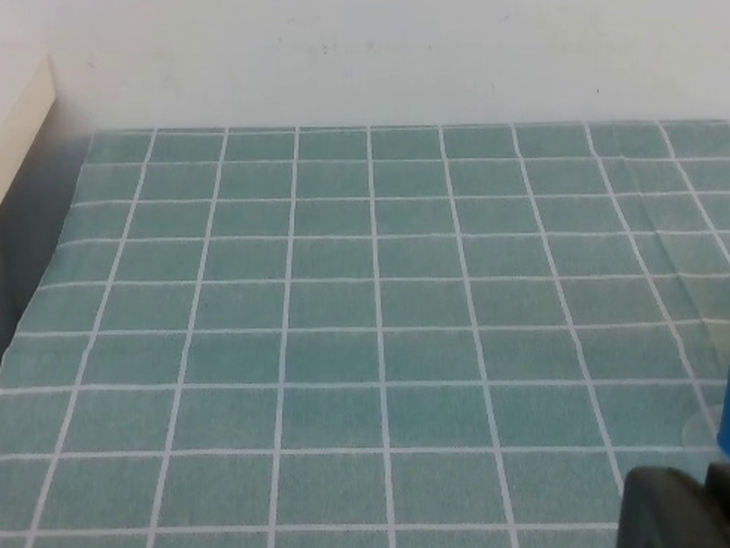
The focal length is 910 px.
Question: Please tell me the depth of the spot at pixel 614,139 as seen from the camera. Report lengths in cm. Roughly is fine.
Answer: 60 cm.

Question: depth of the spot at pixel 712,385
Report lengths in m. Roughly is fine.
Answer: 0.42 m.

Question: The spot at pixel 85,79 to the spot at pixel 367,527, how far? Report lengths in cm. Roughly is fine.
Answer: 37 cm.

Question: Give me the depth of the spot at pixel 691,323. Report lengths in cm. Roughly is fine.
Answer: 46 cm.

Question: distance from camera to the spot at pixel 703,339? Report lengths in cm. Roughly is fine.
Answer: 45 cm.

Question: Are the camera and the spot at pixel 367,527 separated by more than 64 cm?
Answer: No.

